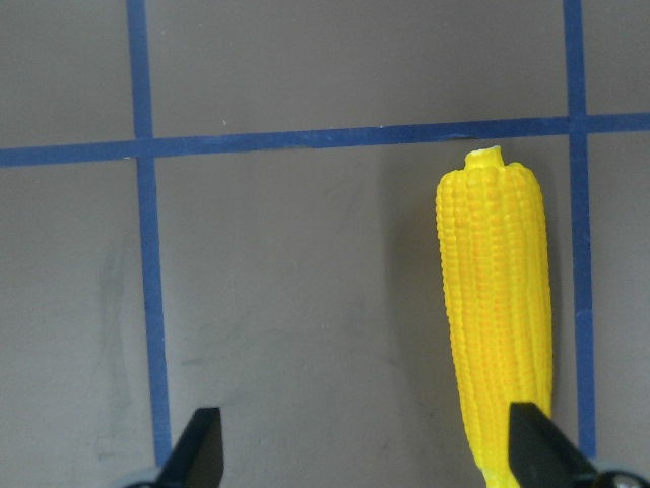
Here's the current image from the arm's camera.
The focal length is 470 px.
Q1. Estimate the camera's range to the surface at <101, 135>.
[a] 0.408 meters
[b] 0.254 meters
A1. [b] 0.254 meters

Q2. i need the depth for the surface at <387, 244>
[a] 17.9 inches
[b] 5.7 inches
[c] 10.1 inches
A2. [c] 10.1 inches

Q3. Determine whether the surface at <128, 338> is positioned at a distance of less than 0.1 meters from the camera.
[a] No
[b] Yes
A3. [a] No

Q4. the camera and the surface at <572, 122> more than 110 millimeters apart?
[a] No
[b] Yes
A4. [b] Yes

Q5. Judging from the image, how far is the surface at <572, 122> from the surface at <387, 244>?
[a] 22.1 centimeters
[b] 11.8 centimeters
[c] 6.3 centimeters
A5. [b] 11.8 centimeters

